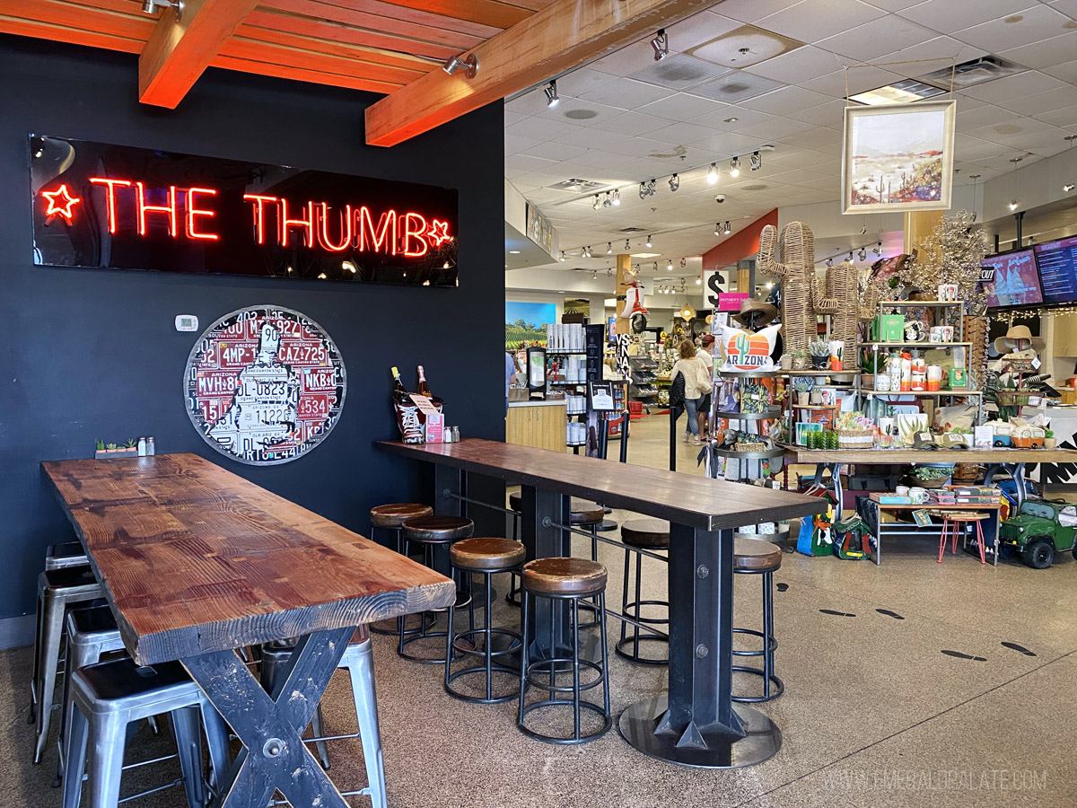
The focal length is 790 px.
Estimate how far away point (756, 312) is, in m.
6.340
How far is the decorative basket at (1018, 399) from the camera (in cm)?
734.0
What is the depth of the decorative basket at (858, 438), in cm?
557.8
